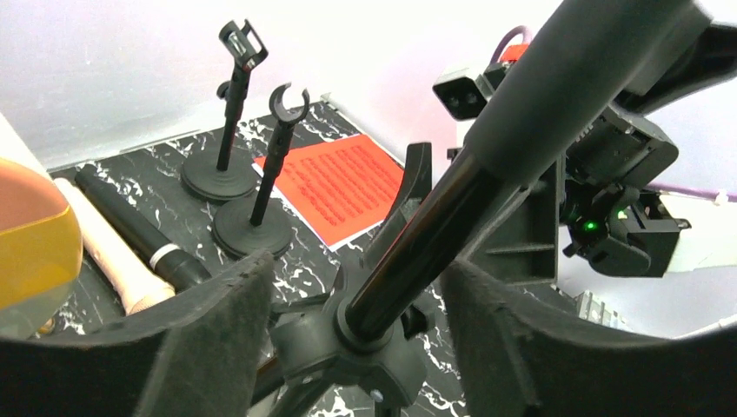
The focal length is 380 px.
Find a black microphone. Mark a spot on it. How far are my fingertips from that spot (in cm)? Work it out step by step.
Where the fingertips would meet: at (355, 257), depth ≈ 14.9 cm
Black microphone: at (175, 265), depth ≈ 41.5 cm
Ahead = object depth - fingertip depth = 41.5 - 14.9 = 26.6 cm
Right of the fingertips ≈ -20.5 cm
Down from the fingertips ≈ 4.1 cm
Straight-line distance = √(ahead² + right² + down²) = √(26.6² + (-20.5)² + 4.1²) = 33.8 cm
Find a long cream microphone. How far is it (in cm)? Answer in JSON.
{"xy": [142, 288], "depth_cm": 37.8}
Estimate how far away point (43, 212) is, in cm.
25.0
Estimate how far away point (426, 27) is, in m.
0.74
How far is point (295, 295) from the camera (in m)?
0.50
